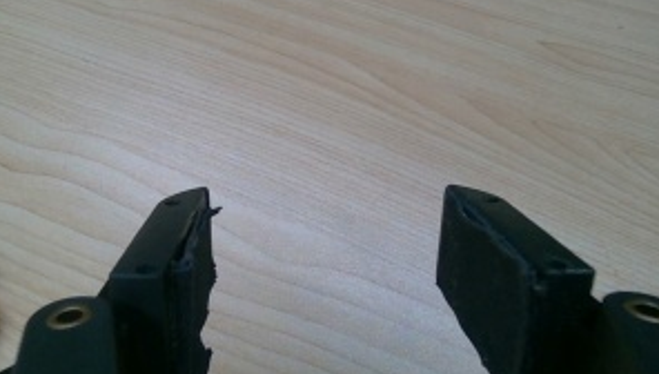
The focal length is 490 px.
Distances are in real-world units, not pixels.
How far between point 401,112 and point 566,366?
6.69 inches

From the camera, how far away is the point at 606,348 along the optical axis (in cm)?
6.8

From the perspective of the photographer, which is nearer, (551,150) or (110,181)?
(110,181)

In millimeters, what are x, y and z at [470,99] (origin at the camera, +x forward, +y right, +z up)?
(239, 67, 42)

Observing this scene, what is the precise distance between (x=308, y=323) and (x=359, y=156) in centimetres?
7.8

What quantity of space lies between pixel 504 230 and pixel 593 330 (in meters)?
0.019

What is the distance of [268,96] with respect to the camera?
0.235 m

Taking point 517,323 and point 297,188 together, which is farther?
point 297,188

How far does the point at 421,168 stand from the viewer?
21.7 cm

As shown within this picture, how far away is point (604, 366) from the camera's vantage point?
6.8cm

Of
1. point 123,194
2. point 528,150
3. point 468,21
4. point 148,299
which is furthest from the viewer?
point 468,21

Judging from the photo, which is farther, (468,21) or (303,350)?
(468,21)

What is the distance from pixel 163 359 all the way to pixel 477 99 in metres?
0.206

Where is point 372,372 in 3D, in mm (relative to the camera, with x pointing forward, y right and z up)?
(170, 15, -65)

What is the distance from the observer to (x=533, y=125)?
232 millimetres

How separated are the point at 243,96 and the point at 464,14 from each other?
0.430 feet

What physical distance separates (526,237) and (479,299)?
0.014 m

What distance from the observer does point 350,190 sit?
0.685 feet

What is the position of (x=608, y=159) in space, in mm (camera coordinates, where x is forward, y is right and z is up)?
(223, 122, 12)

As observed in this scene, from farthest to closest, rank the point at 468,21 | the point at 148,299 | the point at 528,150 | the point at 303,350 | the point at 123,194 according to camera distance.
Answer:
the point at 468,21
the point at 528,150
the point at 123,194
the point at 303,350
the point at 148,299

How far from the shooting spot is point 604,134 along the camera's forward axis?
231 mm

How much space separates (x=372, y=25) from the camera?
26.4 cm

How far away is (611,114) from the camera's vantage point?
23.8 centimetres
